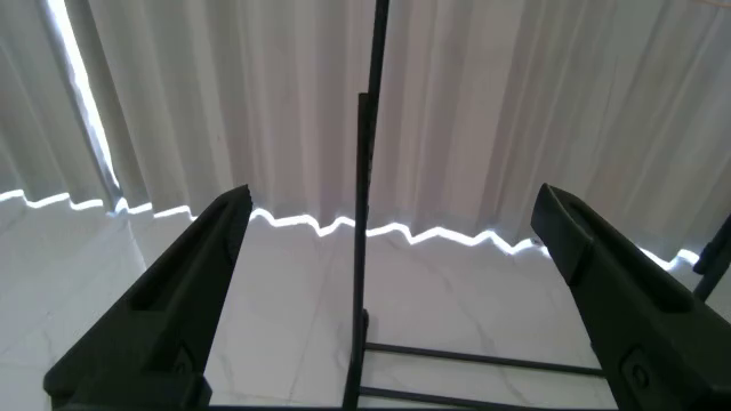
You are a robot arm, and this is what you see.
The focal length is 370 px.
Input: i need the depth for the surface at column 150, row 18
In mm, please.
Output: 1141 millimeters
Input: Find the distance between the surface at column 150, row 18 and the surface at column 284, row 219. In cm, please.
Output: 82 centimeters
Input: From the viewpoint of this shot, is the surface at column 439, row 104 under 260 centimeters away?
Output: Yes
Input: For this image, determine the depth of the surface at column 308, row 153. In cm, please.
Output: 138 centimeters
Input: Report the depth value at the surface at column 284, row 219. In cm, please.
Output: 152 centimeters
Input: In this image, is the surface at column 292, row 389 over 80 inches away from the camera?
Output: No
